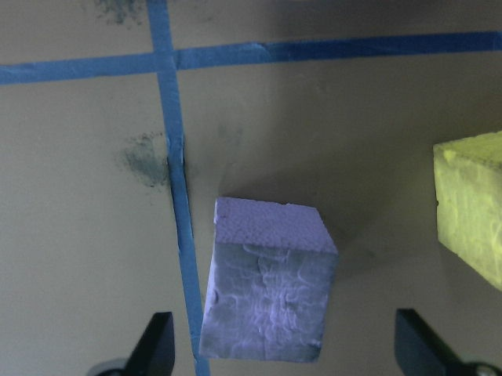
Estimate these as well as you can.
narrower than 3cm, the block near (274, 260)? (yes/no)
no

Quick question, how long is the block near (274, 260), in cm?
8cm

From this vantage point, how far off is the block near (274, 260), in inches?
6in

